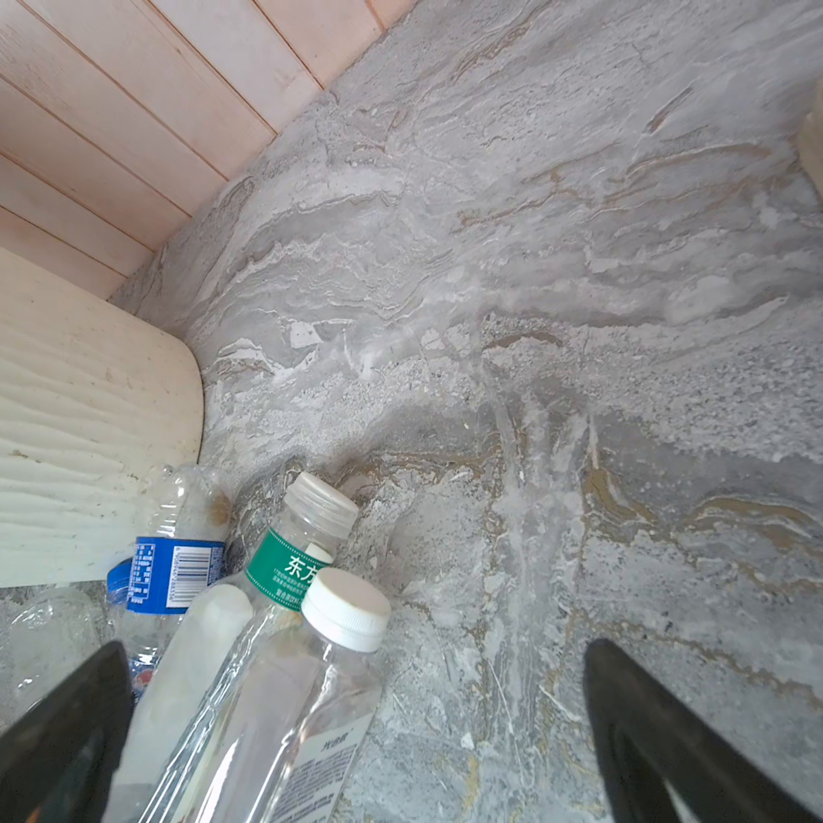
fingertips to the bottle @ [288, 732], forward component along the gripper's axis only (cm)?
5.0 cm
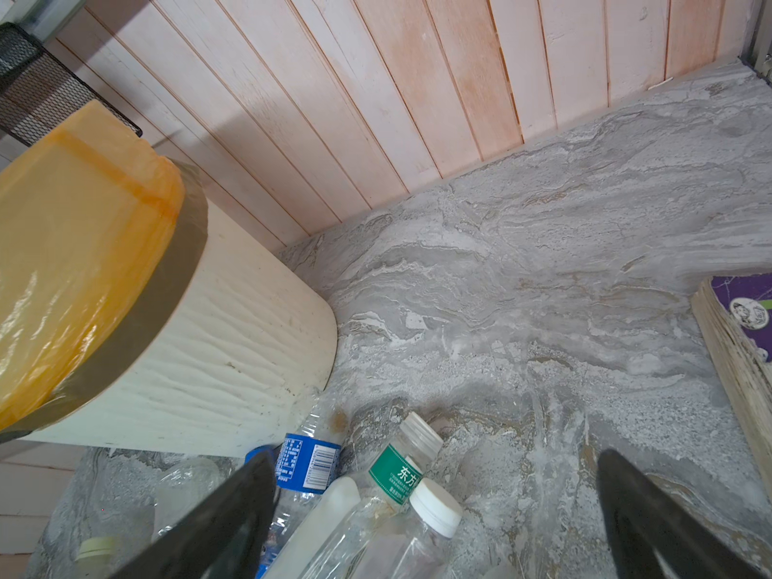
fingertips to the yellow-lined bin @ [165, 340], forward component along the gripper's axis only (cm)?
14.9 cm
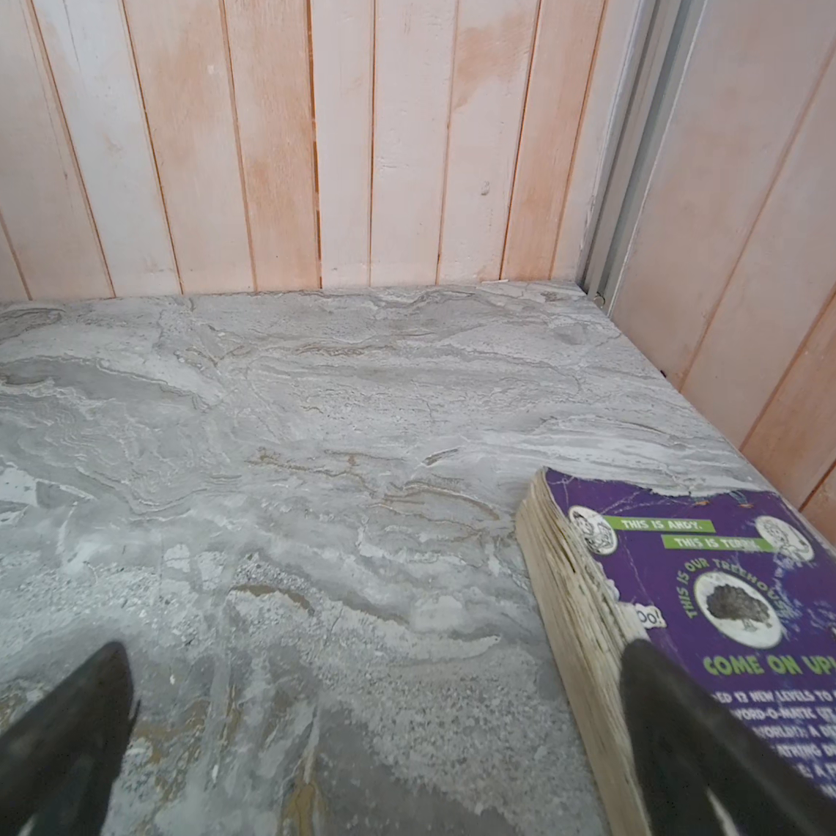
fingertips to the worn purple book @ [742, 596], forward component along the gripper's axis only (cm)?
7.5 cm
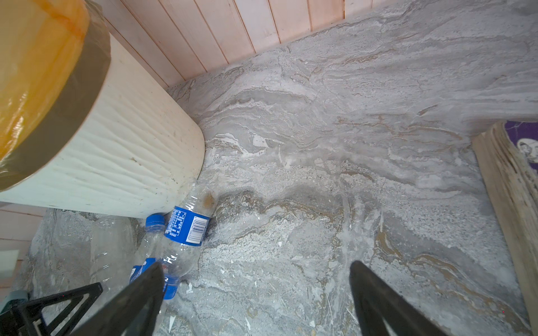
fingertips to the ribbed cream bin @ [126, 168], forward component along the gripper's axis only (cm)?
15.7 cm
